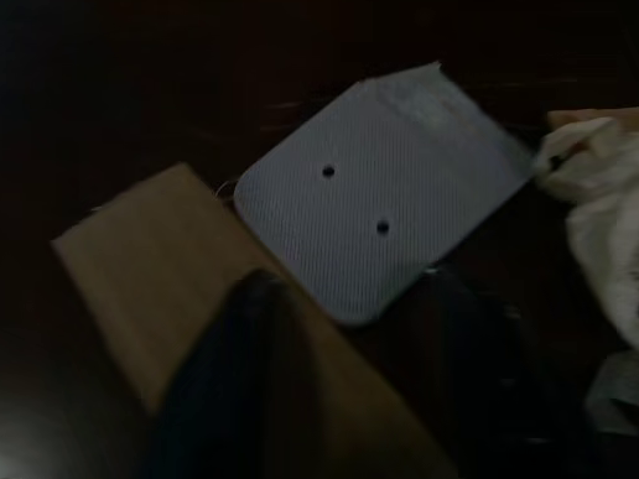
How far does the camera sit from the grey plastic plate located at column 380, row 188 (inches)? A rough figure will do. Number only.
5
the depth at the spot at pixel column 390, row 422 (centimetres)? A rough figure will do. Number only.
11
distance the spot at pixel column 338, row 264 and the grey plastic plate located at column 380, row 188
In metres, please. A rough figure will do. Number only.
0.03
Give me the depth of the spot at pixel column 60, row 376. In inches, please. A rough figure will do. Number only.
5
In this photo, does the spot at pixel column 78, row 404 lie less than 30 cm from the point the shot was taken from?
Yes
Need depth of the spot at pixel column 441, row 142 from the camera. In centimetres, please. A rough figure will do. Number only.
15
